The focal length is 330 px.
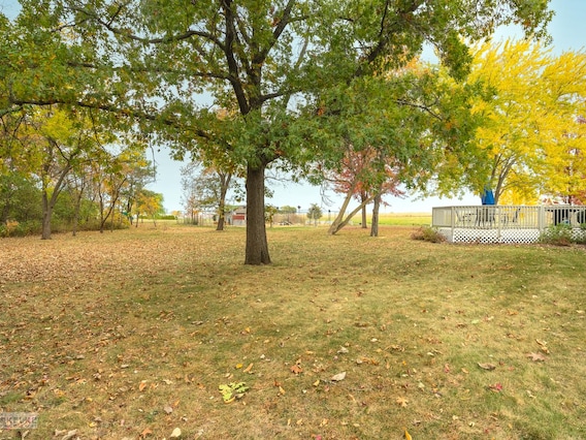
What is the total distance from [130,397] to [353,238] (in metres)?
16.8

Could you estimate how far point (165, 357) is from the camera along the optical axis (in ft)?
14.6

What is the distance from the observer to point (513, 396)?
3.29 metres

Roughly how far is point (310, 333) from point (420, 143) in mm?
5214

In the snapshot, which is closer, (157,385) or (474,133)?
(157,385)

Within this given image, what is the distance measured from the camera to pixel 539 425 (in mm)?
2886

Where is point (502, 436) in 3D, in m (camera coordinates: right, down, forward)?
(1.78, 1.83, 2.76)

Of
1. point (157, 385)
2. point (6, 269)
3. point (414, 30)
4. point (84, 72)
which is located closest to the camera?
point (157, 385)

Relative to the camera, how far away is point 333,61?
827 cm

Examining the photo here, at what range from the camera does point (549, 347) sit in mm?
4224

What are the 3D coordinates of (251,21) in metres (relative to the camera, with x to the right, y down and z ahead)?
(-0.97, -4.65, 7.88)

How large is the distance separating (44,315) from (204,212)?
34.6 meters

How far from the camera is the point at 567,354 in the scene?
4044 mm

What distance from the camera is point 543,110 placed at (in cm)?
1758

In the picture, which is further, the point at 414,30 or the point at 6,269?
the point at 6,269

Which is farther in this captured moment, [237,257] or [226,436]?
[237,257]

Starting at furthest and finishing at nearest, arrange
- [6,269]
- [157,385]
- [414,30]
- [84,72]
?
1. [6,269]
2. [414,30]
3. [84,72]
4. [157,385]

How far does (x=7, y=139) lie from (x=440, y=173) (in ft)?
57.7

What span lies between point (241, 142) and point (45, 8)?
5675 mm

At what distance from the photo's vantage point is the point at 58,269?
10.0 metres

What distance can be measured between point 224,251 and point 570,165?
2217 cm

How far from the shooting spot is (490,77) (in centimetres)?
1774

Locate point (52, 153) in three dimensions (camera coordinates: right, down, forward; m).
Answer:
(-13.05, -3.61, 18.68)
